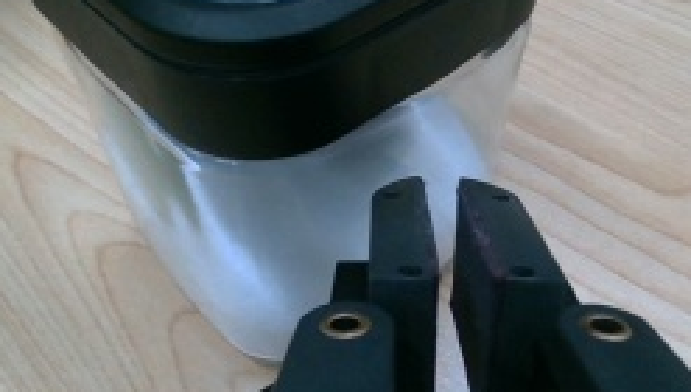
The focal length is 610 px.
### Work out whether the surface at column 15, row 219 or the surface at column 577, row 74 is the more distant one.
Between the surface at column 15, row 219 and the surface at column 577, row 74, the one lying at greater depth is the surface at column 577, row 74.

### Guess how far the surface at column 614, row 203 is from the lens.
The z-distance from the camera to the surface at column 614, row 203 is 0.163m.

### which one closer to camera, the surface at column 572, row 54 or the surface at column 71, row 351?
Of the surface at column 572, row 54 and the surface at column 71, row 351, the camera is closer to the surface at column 71, row 351.

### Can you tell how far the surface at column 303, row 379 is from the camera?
By my estimate, the surface at column 303, row 379 is 0.063m from the camera.

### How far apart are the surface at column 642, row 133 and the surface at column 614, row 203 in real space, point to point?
A string stretched from the surface at column 642, row 133 to the surface at column 614, row 203 would measure 0.033m.

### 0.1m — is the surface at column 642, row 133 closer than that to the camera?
Nope.

